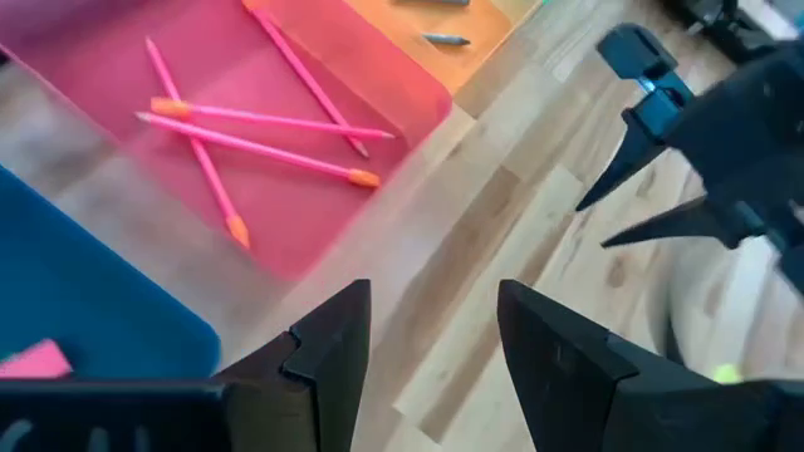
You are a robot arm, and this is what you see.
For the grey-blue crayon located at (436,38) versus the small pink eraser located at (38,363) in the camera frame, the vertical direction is up.
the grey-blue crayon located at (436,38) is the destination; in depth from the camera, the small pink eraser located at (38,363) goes farther
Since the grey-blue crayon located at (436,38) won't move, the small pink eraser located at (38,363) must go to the right in the image to meet it.
